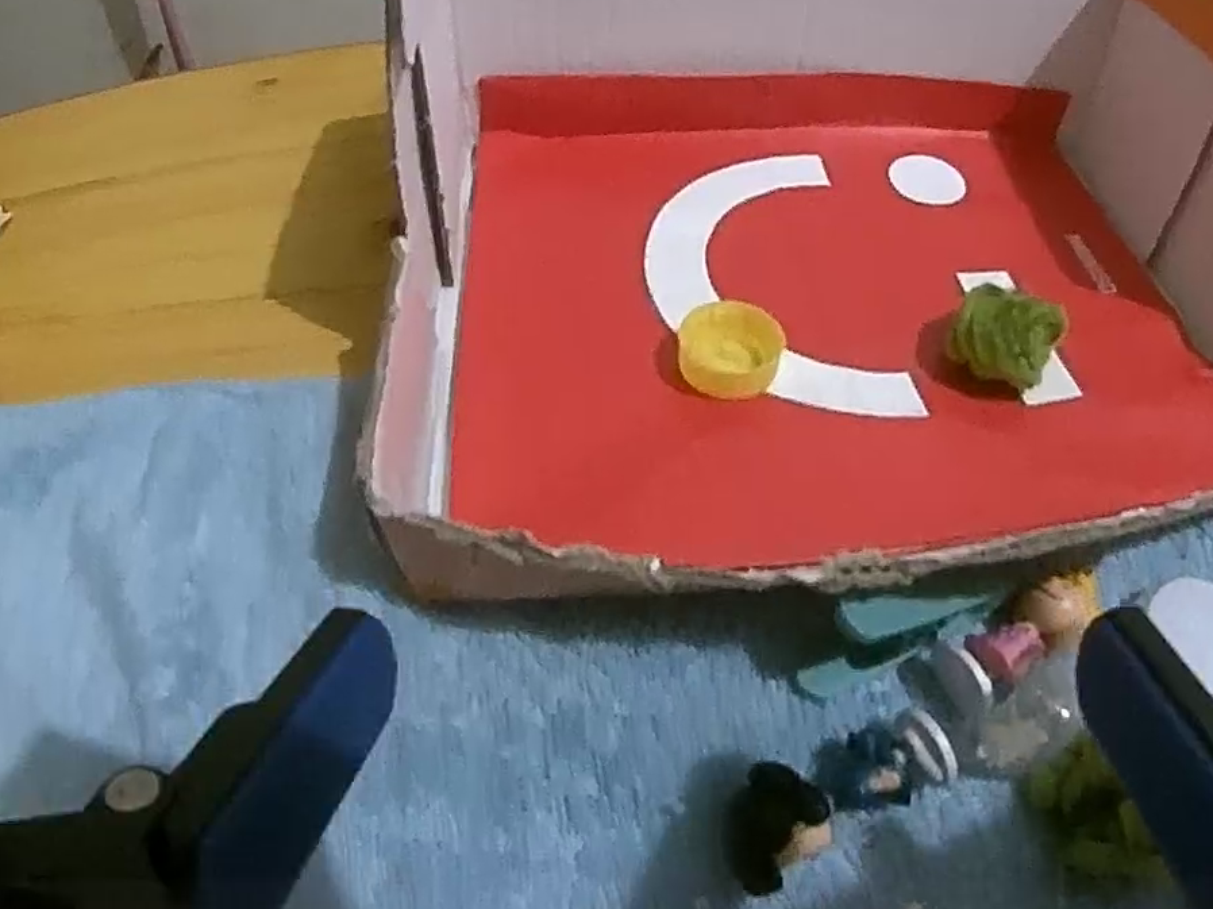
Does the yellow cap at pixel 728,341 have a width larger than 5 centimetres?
no

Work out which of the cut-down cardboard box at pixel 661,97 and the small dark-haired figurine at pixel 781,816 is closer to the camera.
the small dark-haired figurine

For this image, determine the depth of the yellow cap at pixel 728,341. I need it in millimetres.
241 millimetres

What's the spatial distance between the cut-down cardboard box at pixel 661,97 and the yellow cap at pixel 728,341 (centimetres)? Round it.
13 centimetres

